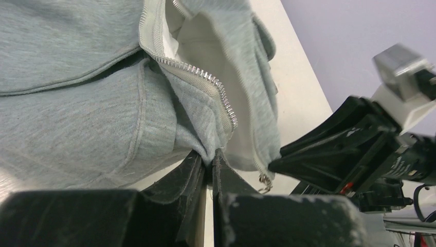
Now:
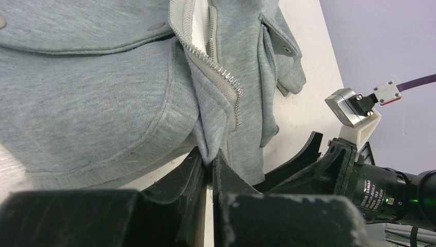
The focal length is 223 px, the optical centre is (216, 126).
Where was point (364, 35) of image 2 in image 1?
[332, 37]
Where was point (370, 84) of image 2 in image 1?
[346, 81]
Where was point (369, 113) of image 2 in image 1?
moved
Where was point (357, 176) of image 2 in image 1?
moved
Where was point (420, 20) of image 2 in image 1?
[378, 18]
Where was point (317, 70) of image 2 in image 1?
[291, 77]
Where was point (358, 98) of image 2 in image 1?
moved
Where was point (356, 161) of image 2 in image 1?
moved
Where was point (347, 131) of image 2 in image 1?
moved
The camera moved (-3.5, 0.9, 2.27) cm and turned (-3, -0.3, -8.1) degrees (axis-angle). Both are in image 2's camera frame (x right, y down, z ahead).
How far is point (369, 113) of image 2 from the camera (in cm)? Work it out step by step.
In image 1: it moved, so can't triangulate
Depth by eye: about 23.4 cm
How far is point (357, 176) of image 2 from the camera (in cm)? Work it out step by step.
In image 1: it moved, so can't triangulate
Depth by eye: about 22.5 cm
